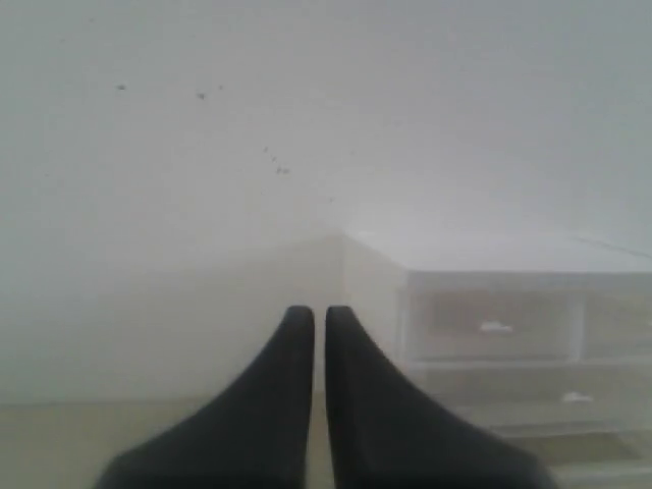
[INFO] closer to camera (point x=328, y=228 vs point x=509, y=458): point x=509, y=458
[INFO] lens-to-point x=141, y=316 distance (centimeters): 64.9
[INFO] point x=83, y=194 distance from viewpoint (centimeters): 61.0
